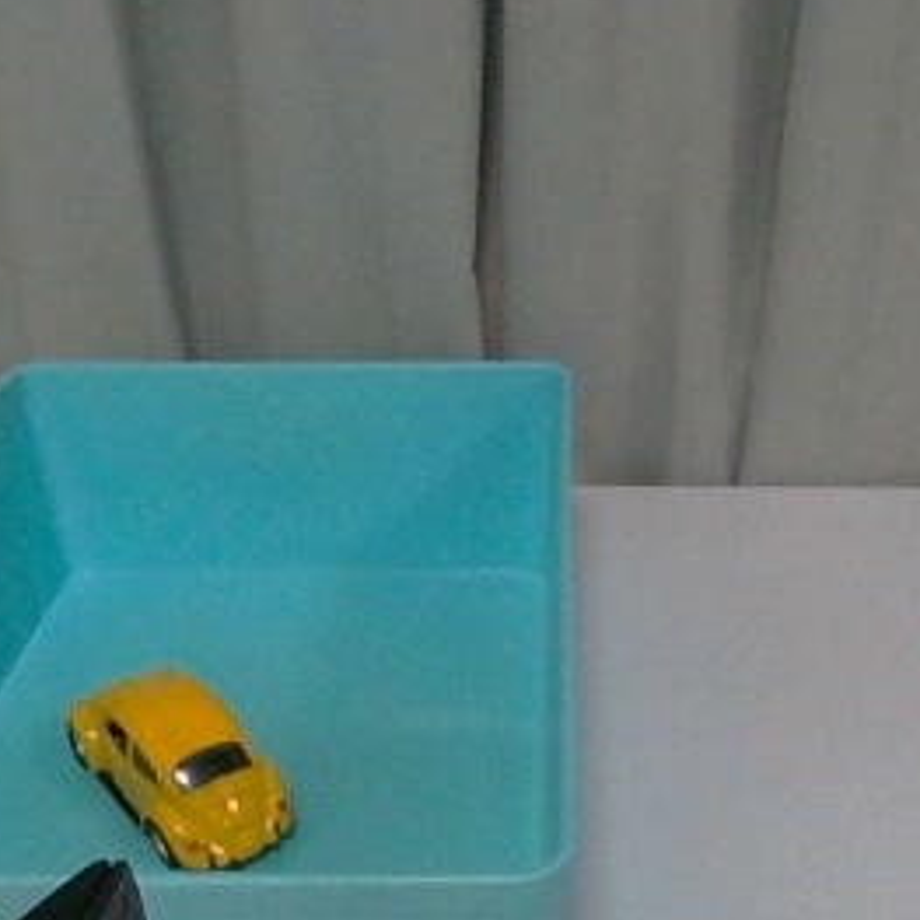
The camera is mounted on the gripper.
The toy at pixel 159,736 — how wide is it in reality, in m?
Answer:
0.049
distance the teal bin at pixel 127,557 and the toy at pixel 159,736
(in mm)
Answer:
203
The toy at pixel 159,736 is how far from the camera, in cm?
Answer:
43.9
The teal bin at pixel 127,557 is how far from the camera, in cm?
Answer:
62.1
